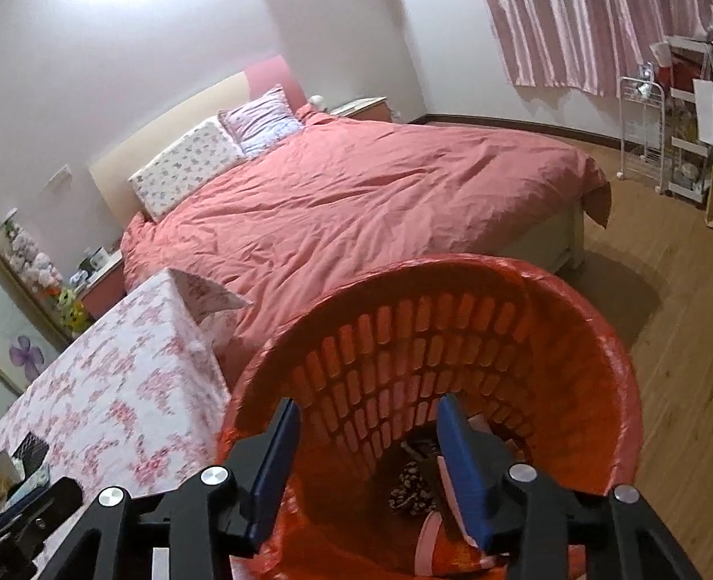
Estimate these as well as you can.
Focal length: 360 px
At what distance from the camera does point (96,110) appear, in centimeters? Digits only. 165.1
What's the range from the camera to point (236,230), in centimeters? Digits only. 123.9
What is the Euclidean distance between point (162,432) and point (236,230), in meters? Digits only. 1.081
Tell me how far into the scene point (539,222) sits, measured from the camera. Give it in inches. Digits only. 33.3
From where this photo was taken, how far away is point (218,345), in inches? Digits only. 26.3
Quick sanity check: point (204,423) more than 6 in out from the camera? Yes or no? Yes.
